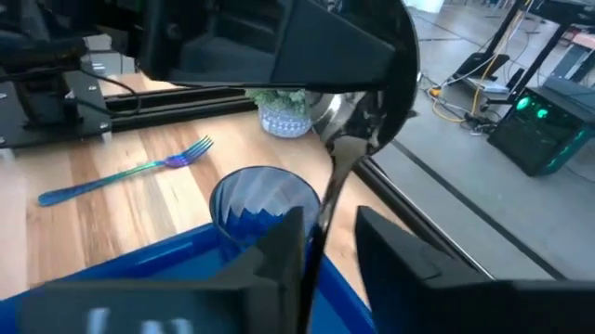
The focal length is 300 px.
[request] If you stretched a string from pixel (560, 180) straight to pixel (548, 249), how long would it be, in inches?
[reply] 33.6 in.
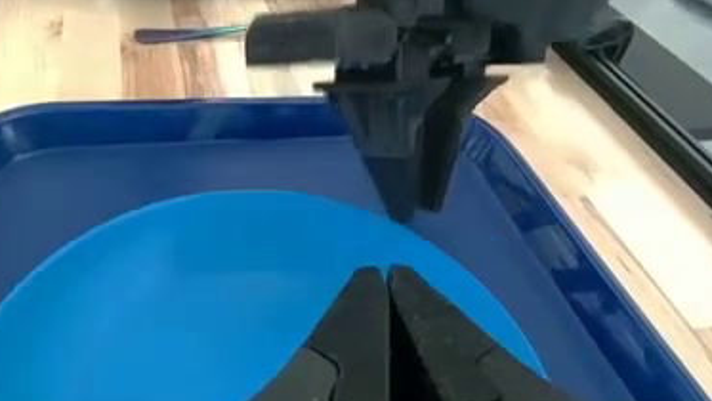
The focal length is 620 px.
[request] If you stretched a string from pixel (619, 382) straight to pixel (604, 220), how long would it be, in inches?
[reply] 5.0 in.
